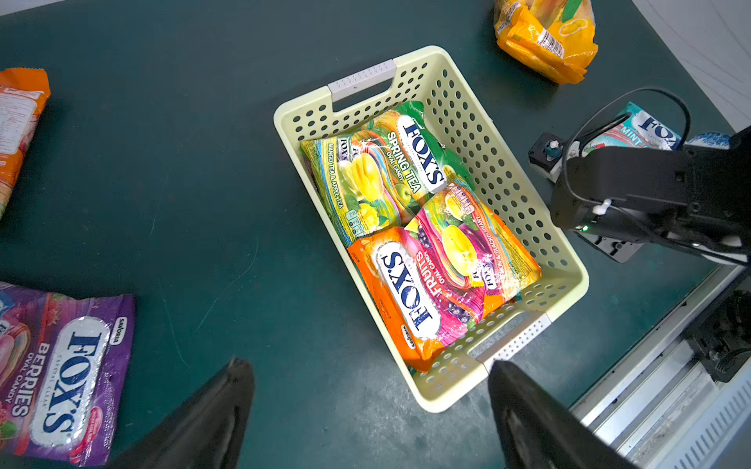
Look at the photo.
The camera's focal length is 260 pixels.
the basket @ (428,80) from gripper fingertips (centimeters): 33
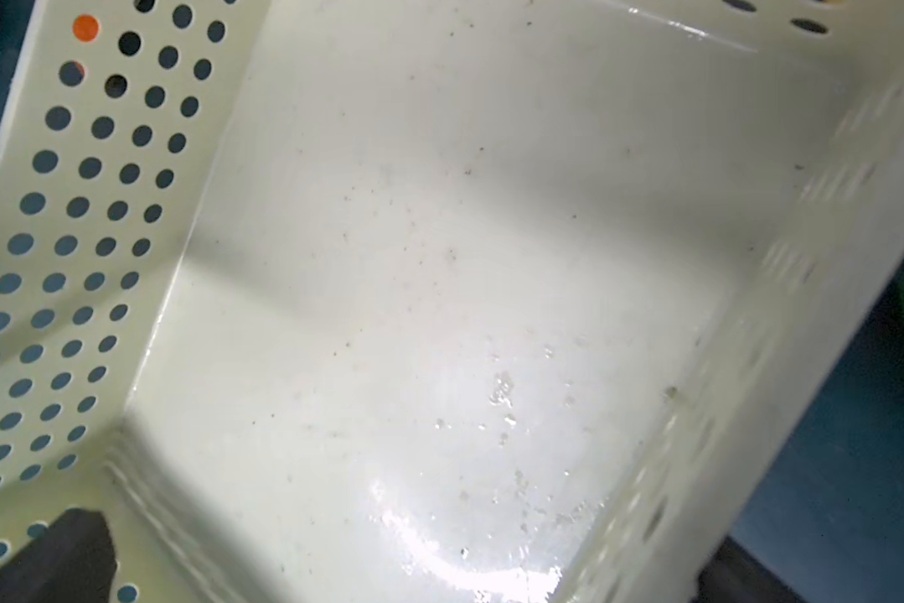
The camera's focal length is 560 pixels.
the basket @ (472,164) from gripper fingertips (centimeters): 12
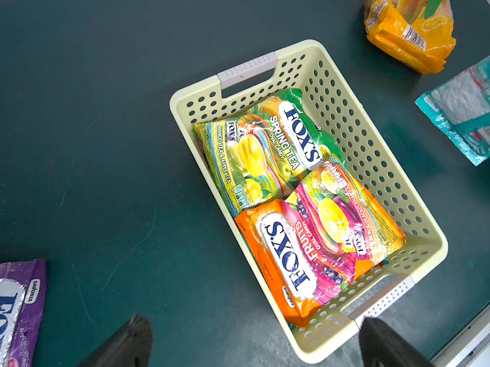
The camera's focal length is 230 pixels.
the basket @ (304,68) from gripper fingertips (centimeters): 32
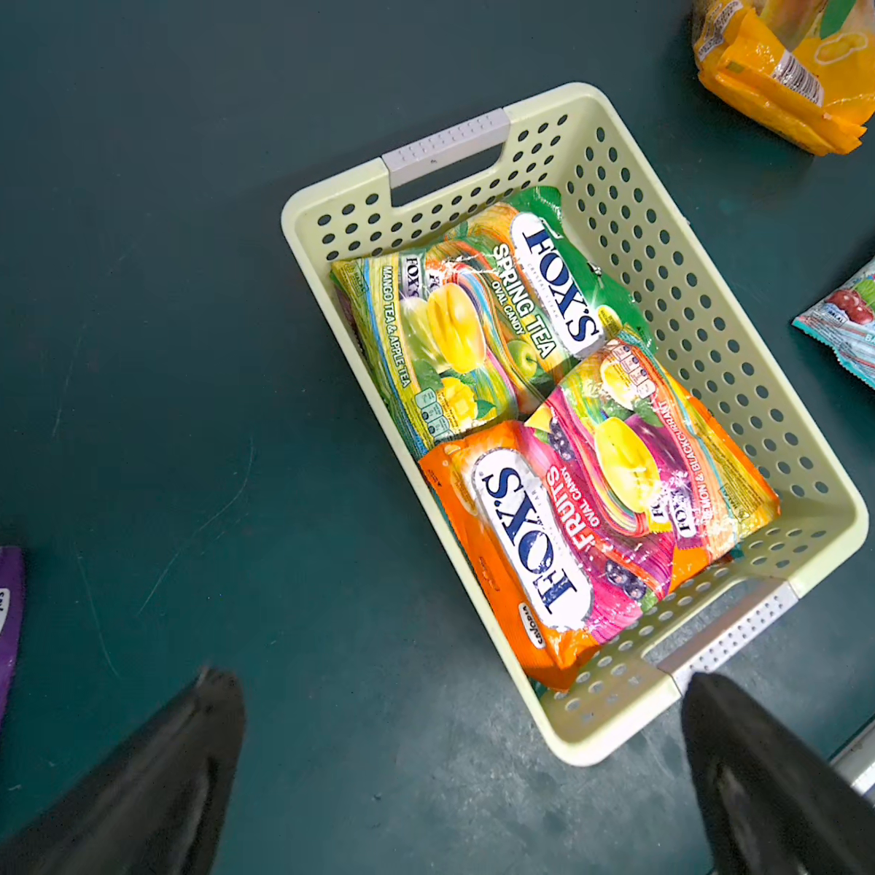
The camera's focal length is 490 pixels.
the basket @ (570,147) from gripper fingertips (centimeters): 33
